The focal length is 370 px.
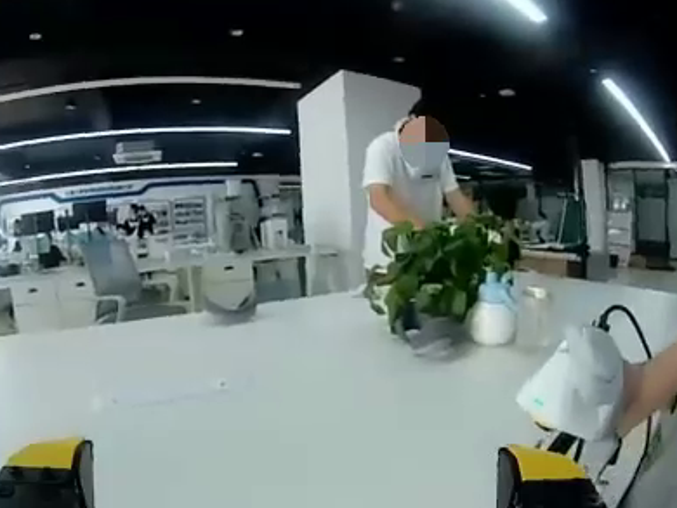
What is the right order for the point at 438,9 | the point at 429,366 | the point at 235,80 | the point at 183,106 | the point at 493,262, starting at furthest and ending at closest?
the point at 183,106 → the point at 235,80 → the point at 438,9 → the point at 493,262 → the point at 429,366

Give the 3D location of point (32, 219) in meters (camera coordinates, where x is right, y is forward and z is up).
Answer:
(-4.242, 3.784, 0.543)

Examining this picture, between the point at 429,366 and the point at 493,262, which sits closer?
the point at 429,366

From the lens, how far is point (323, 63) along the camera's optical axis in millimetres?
3258

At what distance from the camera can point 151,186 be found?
15.522ft

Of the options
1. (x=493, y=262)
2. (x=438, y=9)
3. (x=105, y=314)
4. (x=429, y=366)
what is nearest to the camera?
(x=429, y=366)

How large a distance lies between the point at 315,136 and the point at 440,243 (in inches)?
115.71

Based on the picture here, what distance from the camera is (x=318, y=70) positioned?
11.066 feet

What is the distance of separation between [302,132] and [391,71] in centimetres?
113.7

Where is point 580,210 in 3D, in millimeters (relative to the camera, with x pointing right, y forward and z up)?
(1274, 1608, 235)

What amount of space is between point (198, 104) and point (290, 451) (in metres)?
4.403

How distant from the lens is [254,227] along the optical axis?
361.4 centimetres

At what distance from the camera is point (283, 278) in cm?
363.9

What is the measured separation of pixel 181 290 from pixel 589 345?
2.570 metres

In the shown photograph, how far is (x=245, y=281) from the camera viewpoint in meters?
2.807

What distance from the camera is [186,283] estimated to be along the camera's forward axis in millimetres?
2586

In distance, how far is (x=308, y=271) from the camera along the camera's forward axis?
3.342m

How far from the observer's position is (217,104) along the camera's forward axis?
4042mm

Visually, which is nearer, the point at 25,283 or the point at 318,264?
the point at 25,283

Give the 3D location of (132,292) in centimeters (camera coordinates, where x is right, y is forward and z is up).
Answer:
(-131.1, 207.6, -23.9)

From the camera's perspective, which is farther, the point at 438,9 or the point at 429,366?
the point at 438,9

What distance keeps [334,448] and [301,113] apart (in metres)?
3.720

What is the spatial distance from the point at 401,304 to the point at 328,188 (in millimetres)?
2665
